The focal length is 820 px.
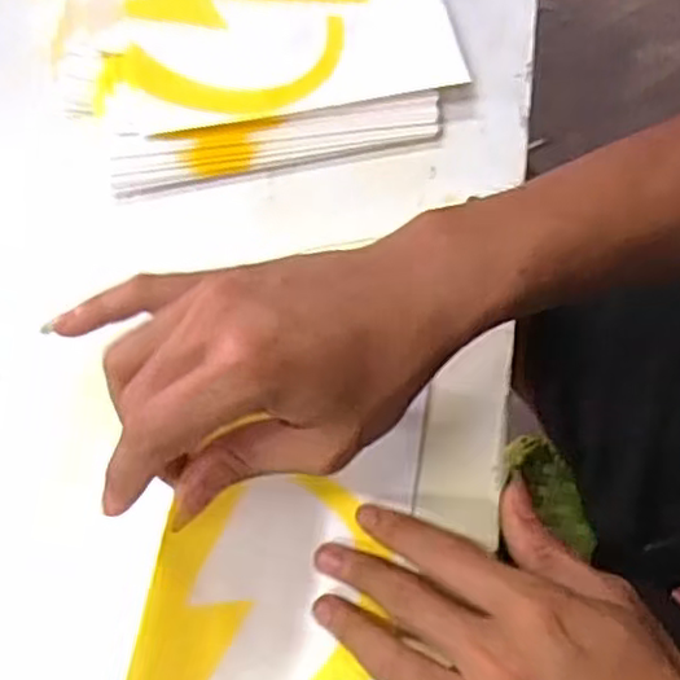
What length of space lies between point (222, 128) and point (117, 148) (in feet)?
0.18

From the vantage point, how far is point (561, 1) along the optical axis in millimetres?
1536

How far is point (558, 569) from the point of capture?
318 millimetres

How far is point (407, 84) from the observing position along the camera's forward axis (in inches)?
17.36

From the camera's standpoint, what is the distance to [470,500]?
363 mm

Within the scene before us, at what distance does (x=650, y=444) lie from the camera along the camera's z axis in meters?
0.49

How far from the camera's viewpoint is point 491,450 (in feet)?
1.22

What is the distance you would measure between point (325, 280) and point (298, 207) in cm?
15.7

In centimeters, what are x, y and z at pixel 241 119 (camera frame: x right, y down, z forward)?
(-5.0, -11.3, 43.0)

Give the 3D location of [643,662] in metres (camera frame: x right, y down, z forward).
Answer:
(0.108, 0.115, 0.286)

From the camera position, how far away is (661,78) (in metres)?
1.43

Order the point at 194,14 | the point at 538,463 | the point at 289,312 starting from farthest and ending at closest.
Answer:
the point at 538,463 → the point at 194,14 → the point at 289,312

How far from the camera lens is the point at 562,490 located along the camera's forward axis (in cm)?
57.0

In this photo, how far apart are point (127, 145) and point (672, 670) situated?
34.9 centimetres

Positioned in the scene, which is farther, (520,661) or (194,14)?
(194,14)

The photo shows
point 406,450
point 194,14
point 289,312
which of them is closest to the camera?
point 289,312

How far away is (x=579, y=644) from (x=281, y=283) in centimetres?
16.3

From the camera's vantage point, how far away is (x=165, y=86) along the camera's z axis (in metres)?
0.44

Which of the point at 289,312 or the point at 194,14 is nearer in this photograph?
the point at 289,312

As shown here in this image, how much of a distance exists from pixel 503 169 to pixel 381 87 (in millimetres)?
78

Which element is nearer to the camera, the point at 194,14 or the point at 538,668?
the point at 538,668

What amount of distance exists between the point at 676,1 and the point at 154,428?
152.7 centimetres

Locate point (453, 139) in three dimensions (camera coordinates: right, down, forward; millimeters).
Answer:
(62, -108, 445)
